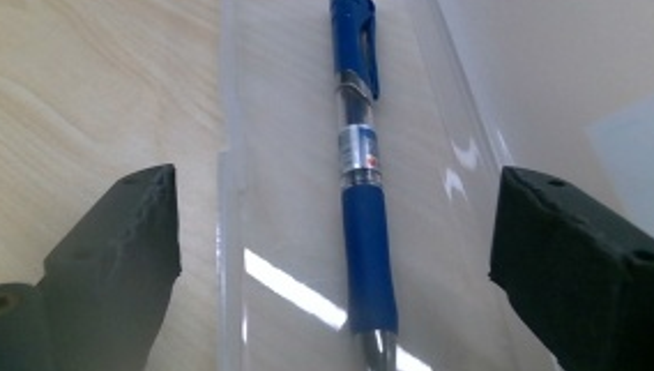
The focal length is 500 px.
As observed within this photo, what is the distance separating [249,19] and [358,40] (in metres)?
0.05

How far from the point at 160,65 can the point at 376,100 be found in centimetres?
8.0

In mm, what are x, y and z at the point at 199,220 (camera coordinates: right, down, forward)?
(-38, 10, 146)

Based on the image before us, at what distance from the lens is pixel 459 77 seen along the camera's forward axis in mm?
174

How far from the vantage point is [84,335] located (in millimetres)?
66

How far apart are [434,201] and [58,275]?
10.7cm

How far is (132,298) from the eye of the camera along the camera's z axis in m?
0.08

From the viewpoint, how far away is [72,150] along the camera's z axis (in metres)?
0.16

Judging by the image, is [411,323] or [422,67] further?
[422,67]

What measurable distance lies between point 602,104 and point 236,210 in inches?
4.83

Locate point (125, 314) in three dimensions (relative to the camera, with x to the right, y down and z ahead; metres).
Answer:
(-0.030, 0.019, 0.073)

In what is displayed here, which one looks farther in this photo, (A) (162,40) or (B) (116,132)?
(A) (162,40)

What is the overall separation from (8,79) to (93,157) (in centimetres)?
5.6

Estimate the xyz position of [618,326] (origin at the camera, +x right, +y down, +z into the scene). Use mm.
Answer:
(40, 19, 72)

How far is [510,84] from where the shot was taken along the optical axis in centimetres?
17.2

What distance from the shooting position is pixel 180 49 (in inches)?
7.20

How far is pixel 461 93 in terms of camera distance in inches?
6.69

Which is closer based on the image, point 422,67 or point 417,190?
point 417,190

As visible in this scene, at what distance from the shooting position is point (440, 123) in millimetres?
163

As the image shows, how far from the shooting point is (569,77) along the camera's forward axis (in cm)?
17.3

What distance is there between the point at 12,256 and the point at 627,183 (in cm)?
17.8

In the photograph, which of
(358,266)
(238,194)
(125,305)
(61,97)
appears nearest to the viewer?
(125,305)

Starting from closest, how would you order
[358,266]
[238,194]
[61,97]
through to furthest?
[358,266]
[238,194]
[61,97]
